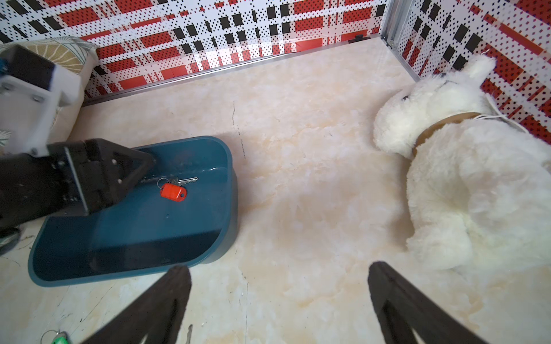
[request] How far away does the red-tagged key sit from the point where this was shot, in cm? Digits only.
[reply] 30.8
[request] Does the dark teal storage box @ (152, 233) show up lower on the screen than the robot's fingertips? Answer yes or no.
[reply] no
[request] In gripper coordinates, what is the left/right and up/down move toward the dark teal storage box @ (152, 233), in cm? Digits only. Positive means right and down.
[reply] (-19.1, 12.3)
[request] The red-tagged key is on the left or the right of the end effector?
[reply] left
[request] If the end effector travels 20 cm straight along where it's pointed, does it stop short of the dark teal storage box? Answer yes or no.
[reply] no
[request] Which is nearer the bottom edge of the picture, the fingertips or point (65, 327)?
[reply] point (65, 327)
